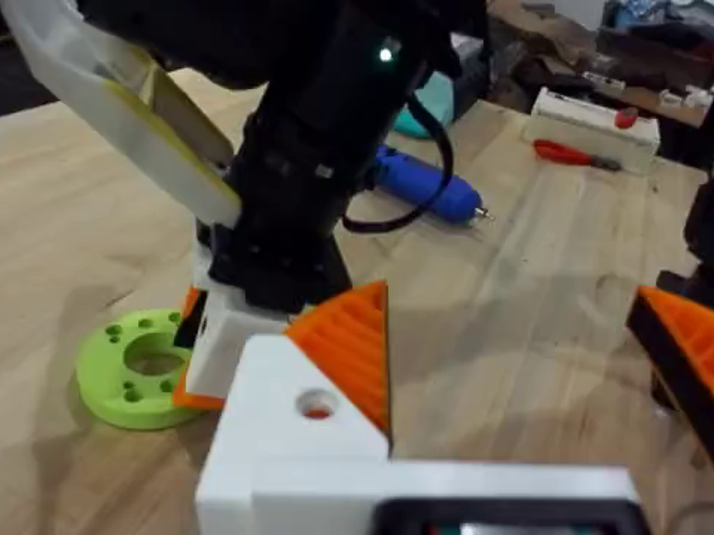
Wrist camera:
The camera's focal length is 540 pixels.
the depth at the surface at (491, 296)? Round it.
Depth: 47 centimeters.

the depth at the surface at (308, 511)? Round it.
Depth: 9 centimeters.

the depth at the surface at (600, 373)? Round it.
Depth: 41 centimeters.

the depth at the surface at (441, 100)? Round it.
Depth: 75 centimeters.

the depth at the surface at (433, 265)? Round it.
Depth: 50 centimeters.

the depth at the surface at (192, 45)? Round it.
Depth: 20 centimeters.

If I'm looking through this camera, how far away is the surface at (701, 110)? Round it.
The depth is 153 centimeters.

